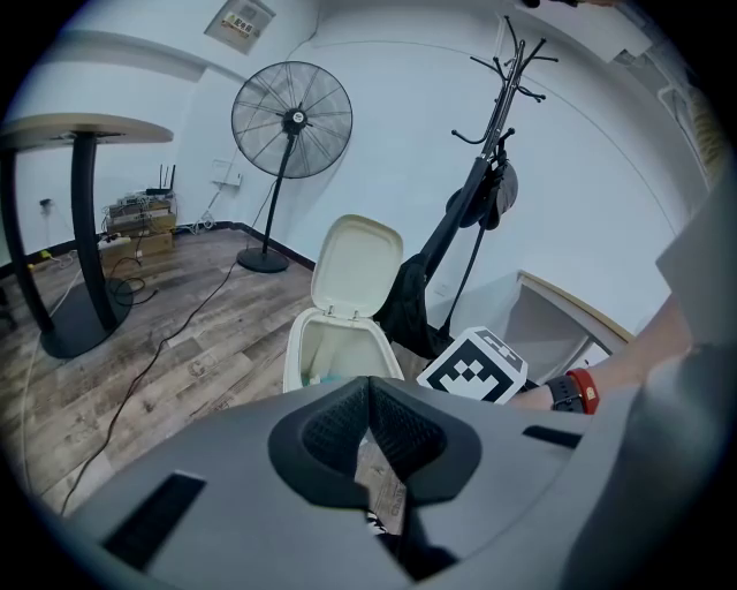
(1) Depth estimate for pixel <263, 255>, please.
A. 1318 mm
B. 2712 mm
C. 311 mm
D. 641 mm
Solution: A
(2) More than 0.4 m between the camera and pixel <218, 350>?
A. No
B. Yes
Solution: B
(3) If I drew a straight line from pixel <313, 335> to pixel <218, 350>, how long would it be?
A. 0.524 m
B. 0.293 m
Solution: A
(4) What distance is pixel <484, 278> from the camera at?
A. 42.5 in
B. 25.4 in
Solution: A
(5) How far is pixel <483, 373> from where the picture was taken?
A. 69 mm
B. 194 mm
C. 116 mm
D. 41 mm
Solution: C
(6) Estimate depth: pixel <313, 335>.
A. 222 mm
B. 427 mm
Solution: B
